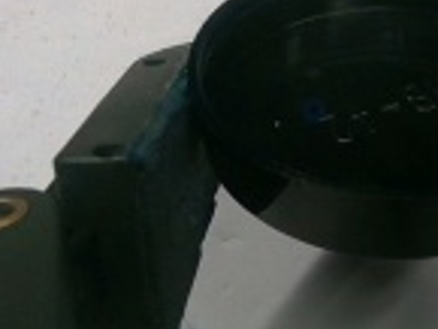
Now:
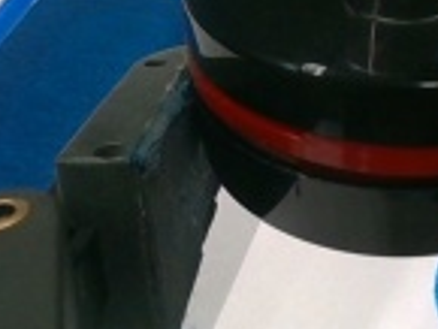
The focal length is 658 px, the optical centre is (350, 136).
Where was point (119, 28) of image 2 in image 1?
out of view
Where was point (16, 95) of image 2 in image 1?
out of view
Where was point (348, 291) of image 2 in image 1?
out of view
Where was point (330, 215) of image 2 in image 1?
on the gripper
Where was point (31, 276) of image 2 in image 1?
on the gripper
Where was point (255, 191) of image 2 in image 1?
on the gripper
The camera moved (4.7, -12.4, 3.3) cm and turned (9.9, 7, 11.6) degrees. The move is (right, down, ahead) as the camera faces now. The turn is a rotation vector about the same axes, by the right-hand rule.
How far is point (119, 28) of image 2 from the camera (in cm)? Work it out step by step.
In image 1: out of view, so can't triangulate
Estimated depth: about 21.8 cm
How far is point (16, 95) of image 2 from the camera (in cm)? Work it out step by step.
In image 1: out of view, so can't triangulate
Estimated depth: about 20.4 cm
